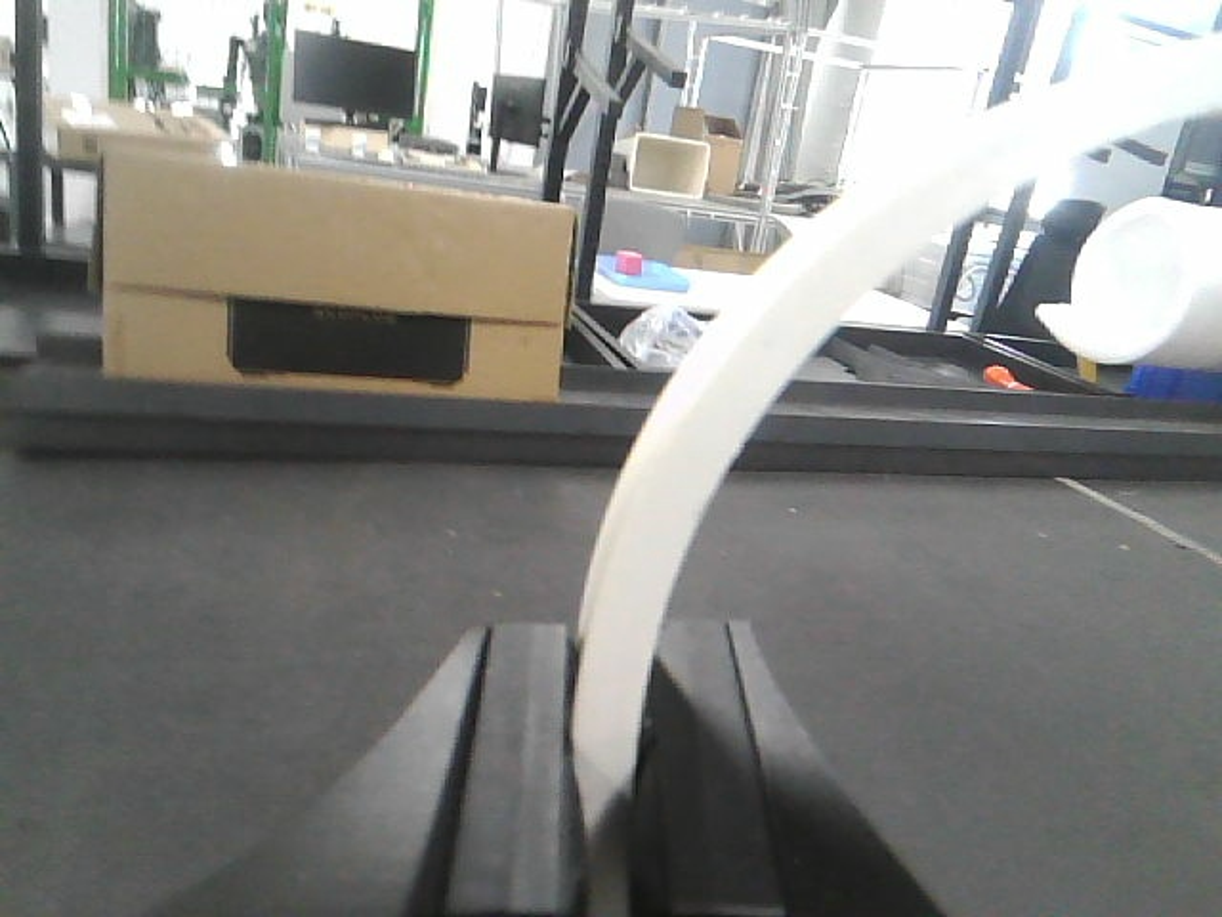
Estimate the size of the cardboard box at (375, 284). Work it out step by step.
Physical span ≈ 44.9 cm
Opposite edges: (104, 262), (568, 301)
Span in the image = √((568 − 104)² + (301 − 262)²) = 466 px
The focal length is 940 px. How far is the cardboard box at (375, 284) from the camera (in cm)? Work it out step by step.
Depth = focal length × physical span ÷ span in the image = 940 × 44.9 ÷ 466 = 90.6 cm
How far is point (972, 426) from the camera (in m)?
1.202
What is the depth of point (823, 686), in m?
0.730
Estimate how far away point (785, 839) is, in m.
0.076
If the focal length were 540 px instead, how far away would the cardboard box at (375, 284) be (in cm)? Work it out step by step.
Depth = focal length × physical span ÷ span in the image = 540 × 44.9 ÷ 466 = 52.0 cm
